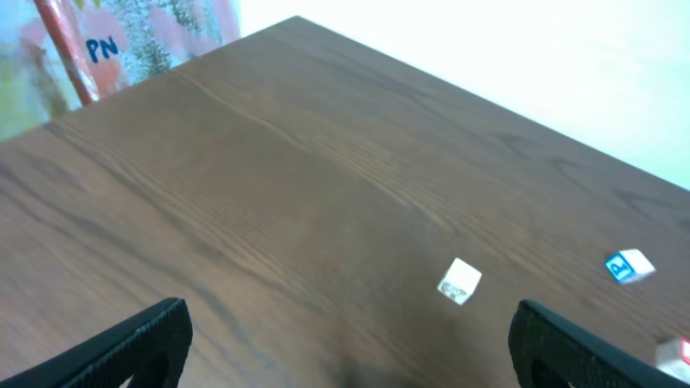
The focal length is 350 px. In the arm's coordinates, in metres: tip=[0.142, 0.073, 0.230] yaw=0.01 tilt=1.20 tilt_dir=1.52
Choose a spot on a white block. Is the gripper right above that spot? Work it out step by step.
White block: at (458, 283)
Where the gripper would land: below the picture
Offset right in the picture ≈ 0.151 m
Offset up in the picture ≈ 0.134 m
Picture right, in the arm's axes = (cos(yaw), sin(yaw)) = (cos(0.01), sin(0.01)) = (1.000, 0.010)
Picture up, in the arm's axes = (-sin(yaw), cos(yaw)) = (-0.010, 1.000)
Move = offset right · picture right + offset up · picture up = 0.151 · (1.000, 0.010) + 0.134 · (-0.010, 1.000) = (0.150, 0.136) m
Target = tip + move = (0.142, 0.073) + (0.150, 0.136) = (0.292, 0.209) m
Length of the move = √(0.150² + 0.136²) = 0.202 m
Lined up (within 0.02 m)? 0.202 ≥ 0.02, so no
